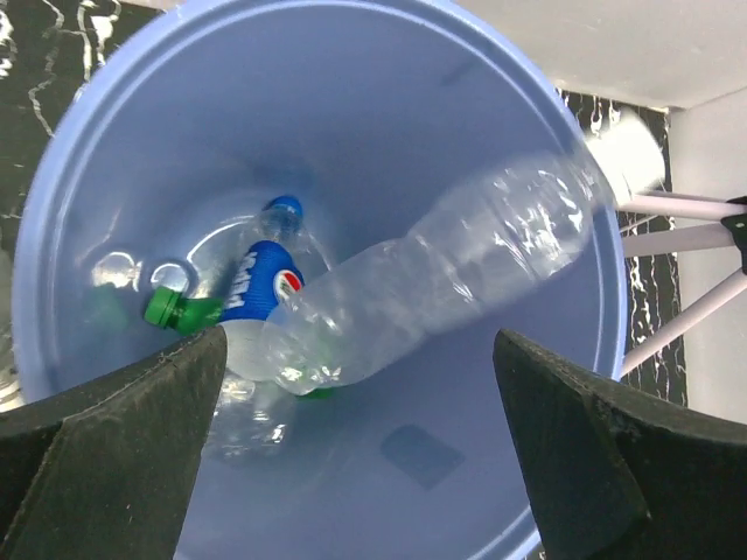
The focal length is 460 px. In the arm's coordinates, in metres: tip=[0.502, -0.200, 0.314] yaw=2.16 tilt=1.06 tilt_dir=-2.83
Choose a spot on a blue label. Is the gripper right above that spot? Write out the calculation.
Blue label: at (269, 277)
Where the gripper would land: (266, 338)
Error right in the image: about 0.011 m
Error up in the image: about 0.040 m
Image right, in the arm's axes = (cos(yaw), sin(yaw)) = (cos(2.16), sin(2.16)) = (-0.556, 0.831)
Image up, in the arm's axes = (-sin(yaw), cos(yaw)) = (-0.831, -0.556)
Move = error right * image right + error up * image up = 0.011 * (-0.556, 0.831) + 0.040 * (-0.831, -0.556) = (-0.039, -0.013) m
Goal = tip + move = (0.502, -0.200) + (-0.039, -0.013) = (0.463, -0.213) m
Length of the move = sqrt((-0.039)^2 + (-0.013)^2) = 0.041 m
Lined up (within 0.02 m)? 0.041 >= 0.02, so no
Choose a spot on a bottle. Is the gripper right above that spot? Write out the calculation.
Bottle: at (509, 226)
Where the gripper would land: (266, 338)
Error right in the image: about 0.082 m
Error up in the image: about 0.050 m
Image right, in the arm's axes = (cos(yaw), sin(yaw)) = (cos(2.16), sin(2.16)) = (-0.556, 0.831)
Image up, in the arm's axes = (-sin(yaw), cos(yaw)) = (-0.831, -0.556)
Move = error right * image right + error up * image up = 0.082 * (-0.556, 0.831) + 0.050 * (-0.831, -0.556) = (-0.087, 0.040) m
Goal = tip + move = (0.502, -0.200) + (-0.087, 0.040) = (0.415, -0.160) m
Length of the move = sqrt((-0.087)^2 + 0.040^2) = 0.096 m
Lined up (within 0.02 m)? 0.096 >= 0.02, so no
